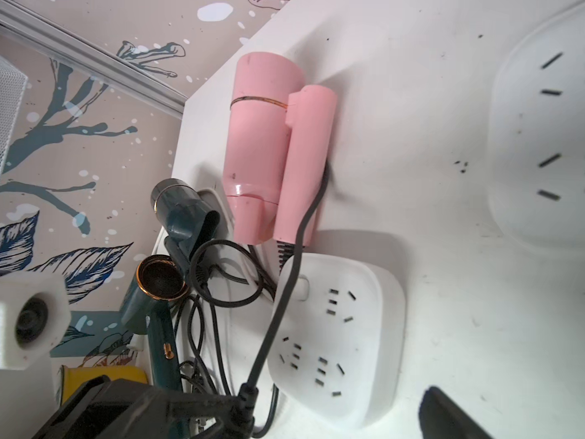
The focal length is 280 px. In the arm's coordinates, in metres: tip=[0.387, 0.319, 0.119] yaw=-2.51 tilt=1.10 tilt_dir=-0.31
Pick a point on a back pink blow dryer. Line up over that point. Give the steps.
Back pink blow dryer: pixel (283, 113)
Spot straight below the gripper: (434, 382)
Offset right in the picture ≈ -0.077 m
Offset up in the picture ≈ 0.199 m
Picture right, in the arm's axes = (cos(yaw), sin(yaw)) = (cos(-2.51), sin(-2.51)) = (-0.807, -0.590)
Picture up, in the arm's axes = (-sin(yaw), cos(yaw)) = (0.590, -0.807)
Move = offset right · picture right + offset up · picture up = -0.077 · (-0.807, -0.590) + 0.199 · (0.590, -0.807) = (0.180, -0.115) m
Goal = tip + move = (0.387, 0.319) + (0.180, -0.115) = (0.567, 0.204) m
Length of the move = √(0.180² + (-0.115)²) = 0.214 m
Lined up before moving (within 0.02 m)? 0.214 ≥ 0.02, so no
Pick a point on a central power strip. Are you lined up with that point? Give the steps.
Central power strip: pixel (336, 351)
Spot straight below the gripper: (434, 382)
Offset right in the picture ≈ -0.045 m
Offset up in the picture ≈ 0.014 m
Picture right, in the arm's axes = (cos(yaw), sin(yaw)) = (cos(-2.51), sin(-2.51)) = (-0.807, -0.590)
Picture up, in the arm's axes = (-sin(yaw), cos(yaw)) = (0.590, -0.807)
Move = offset right · picture right + offset up · picture up = -0.045 · (-0.807, -0.590) + 0.014 · (0.590, -0.807) = (0.045, 0.015) m
Goal = tip + move = (0.387, 0.319) + (0.045, 0.015) = (0.432, 0.334) m
Length of the move = √(0.045² + 0.015²) = 0.047 m
Lined up (within 0.02 m)? 0.047 ≥ 0.02, so no
